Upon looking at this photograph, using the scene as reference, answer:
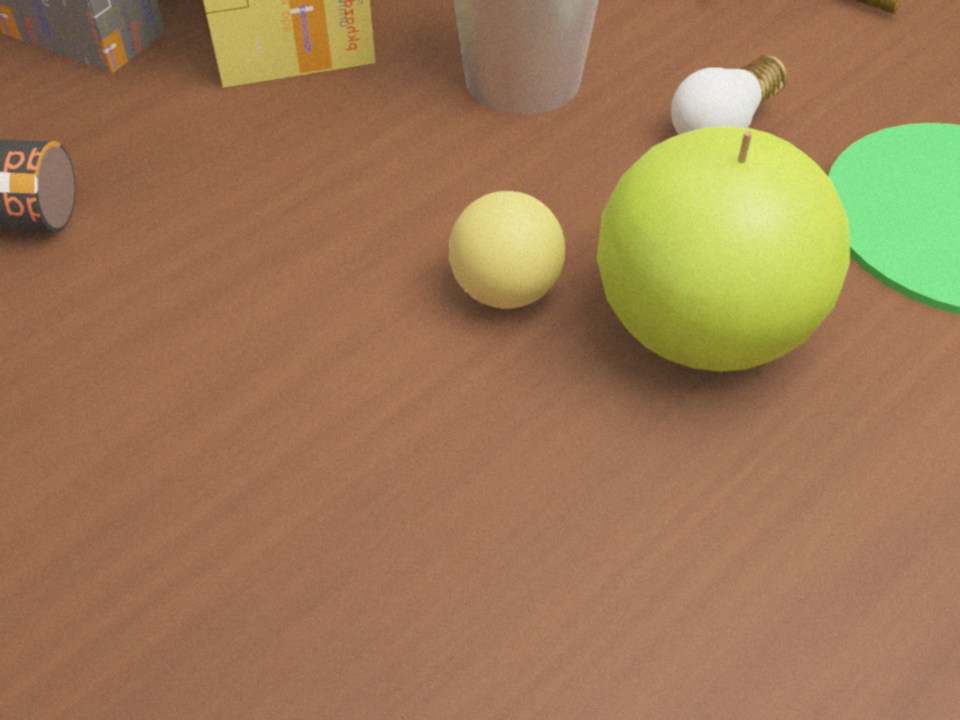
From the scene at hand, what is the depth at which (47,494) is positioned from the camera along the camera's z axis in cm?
32.4

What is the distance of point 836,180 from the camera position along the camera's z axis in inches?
16.14

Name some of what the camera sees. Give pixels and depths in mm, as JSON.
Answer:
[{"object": "ball", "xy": [506, 249], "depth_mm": 343}]

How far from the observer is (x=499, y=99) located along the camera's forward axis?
1.442 feet

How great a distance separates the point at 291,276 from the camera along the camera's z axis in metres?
0.383

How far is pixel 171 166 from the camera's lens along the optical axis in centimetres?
42.2

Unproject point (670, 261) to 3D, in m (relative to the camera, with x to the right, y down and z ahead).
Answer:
(0.055, -0.029, 0.308)

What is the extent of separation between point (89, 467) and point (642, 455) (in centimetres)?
17.3

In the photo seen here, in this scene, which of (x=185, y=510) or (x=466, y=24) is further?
(x=466, y=24)

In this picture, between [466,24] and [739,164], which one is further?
[466,24]

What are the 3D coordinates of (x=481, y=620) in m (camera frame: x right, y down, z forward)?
(0.000, 0.073, 0.297)

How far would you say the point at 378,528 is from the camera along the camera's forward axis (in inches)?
12.43

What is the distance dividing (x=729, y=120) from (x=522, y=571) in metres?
0.201

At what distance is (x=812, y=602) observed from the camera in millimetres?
300

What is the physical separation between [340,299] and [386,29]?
0.169 metres

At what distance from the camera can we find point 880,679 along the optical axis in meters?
0.285

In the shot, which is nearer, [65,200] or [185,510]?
[185,510]

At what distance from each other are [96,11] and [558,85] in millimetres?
194
